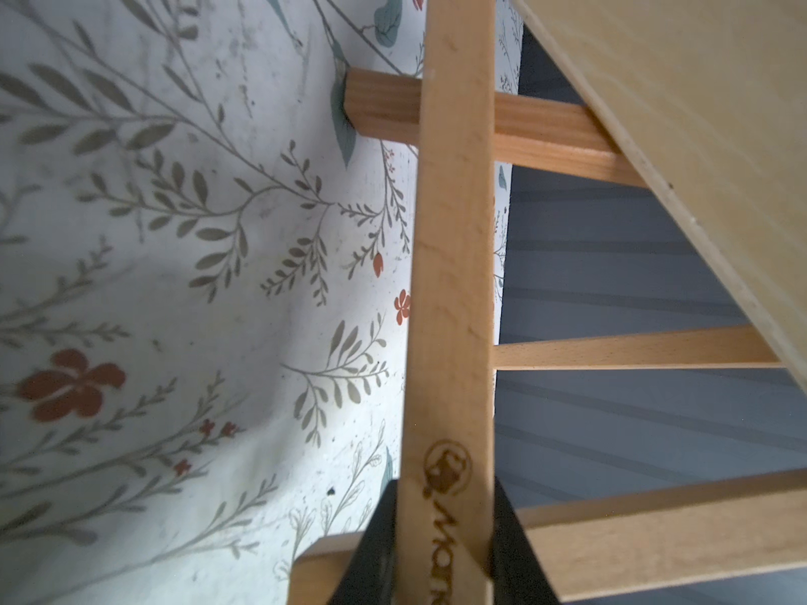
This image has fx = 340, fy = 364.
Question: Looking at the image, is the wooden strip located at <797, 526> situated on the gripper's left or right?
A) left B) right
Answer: B

